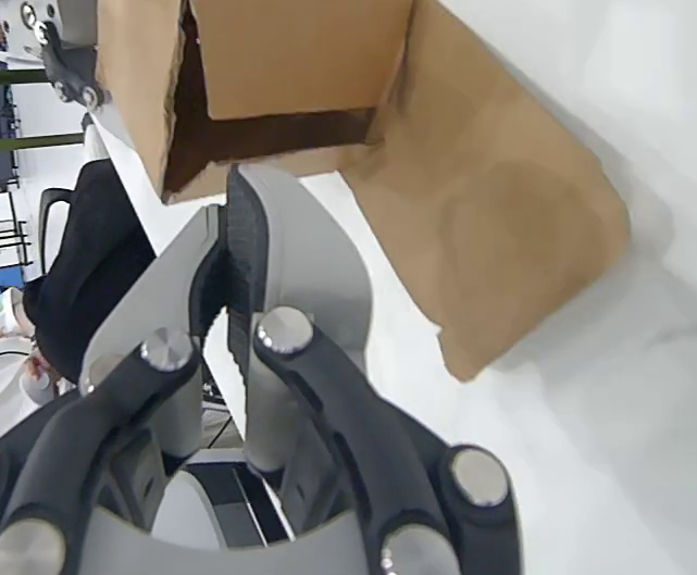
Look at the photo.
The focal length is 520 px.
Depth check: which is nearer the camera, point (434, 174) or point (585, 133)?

point (585, 133)

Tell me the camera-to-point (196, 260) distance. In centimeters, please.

10.3cm

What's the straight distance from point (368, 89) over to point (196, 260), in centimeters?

9.7cm

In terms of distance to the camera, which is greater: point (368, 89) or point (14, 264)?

point (14, 264)

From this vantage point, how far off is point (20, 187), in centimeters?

482.8cm

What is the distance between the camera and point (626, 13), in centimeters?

11.6cm

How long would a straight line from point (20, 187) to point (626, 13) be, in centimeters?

594.5cm

